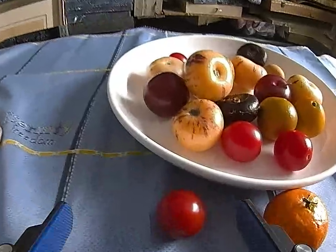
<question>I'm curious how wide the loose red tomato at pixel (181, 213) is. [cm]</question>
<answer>About 2.9 centimetres.</answer>
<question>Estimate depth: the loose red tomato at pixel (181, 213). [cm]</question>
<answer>Estimated at 12.1 centimetres.</answer>
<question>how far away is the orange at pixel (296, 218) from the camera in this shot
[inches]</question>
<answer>4.1 inches from the camera.</answer>
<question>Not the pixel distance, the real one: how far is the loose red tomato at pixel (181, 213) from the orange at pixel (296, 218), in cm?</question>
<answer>Just about 6.7 centimetres.</answer>
